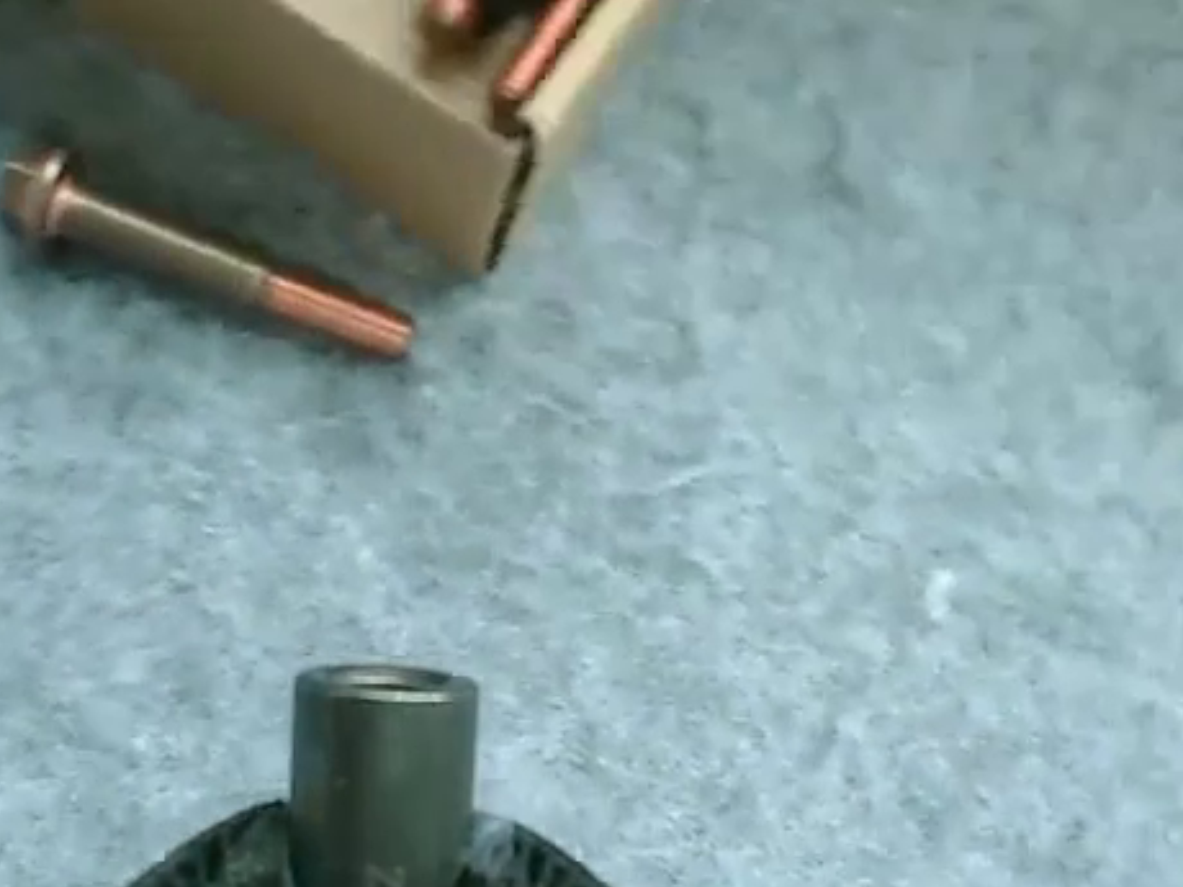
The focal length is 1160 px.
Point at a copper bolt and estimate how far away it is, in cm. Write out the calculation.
Position in the image: (47, 204)
Endpoints: (5, 175), (383, 357)
Span in the image = √((383 − 5)² + (357 − 175)²) = 420 px
Real span ≈ 7.0 cm
Distance = focal length × real span / span in the image = 1160 × 7.0 / 420 = 19.3 cm
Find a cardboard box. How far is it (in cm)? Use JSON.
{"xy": [335, 75], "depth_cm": 17.6}
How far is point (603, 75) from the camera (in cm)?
18.1
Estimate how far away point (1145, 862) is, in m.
0.218
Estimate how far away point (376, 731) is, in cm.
11.1
